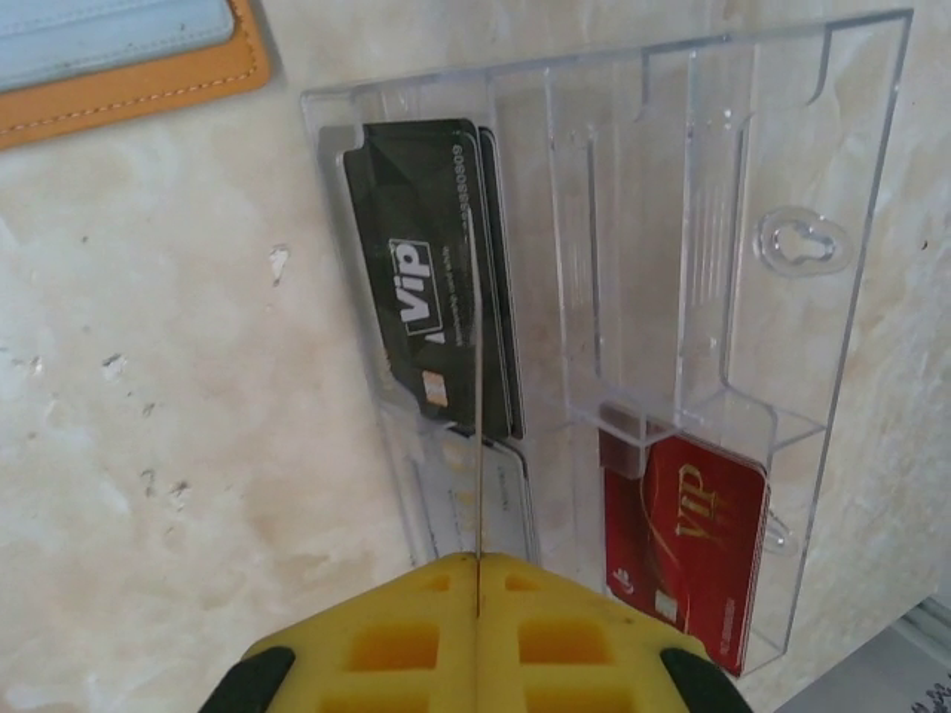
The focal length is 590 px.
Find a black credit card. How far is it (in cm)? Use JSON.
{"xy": [413, 174], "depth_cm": 14.4}
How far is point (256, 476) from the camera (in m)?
0.19
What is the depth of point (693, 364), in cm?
27.4
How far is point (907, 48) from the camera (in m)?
0.26
